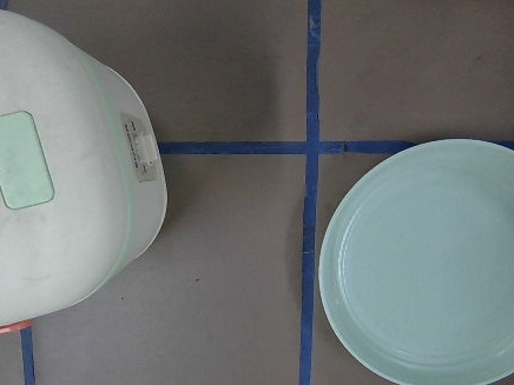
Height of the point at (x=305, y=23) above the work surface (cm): 0
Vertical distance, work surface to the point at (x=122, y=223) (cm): 16
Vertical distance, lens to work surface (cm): 45
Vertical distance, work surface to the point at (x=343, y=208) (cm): 2
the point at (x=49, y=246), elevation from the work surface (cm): 18
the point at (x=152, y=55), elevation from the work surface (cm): 0
